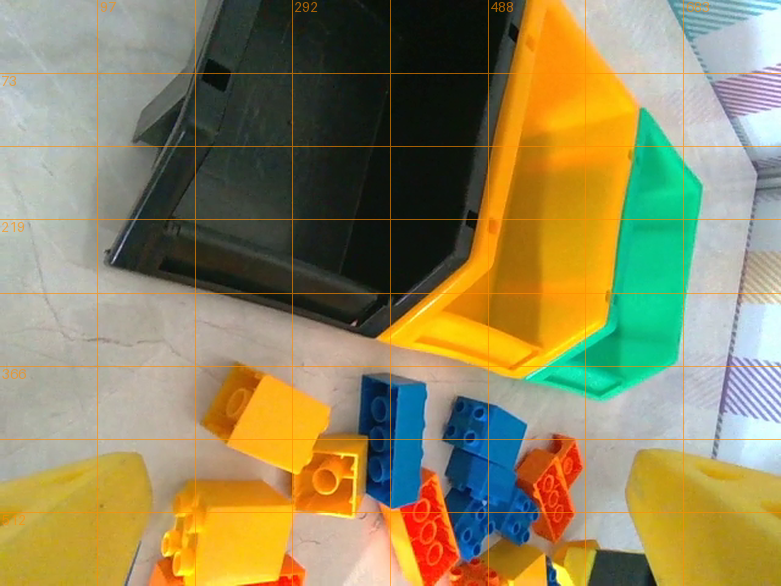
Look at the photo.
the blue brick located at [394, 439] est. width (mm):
29
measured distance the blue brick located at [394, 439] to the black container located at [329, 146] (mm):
153
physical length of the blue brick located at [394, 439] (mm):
66
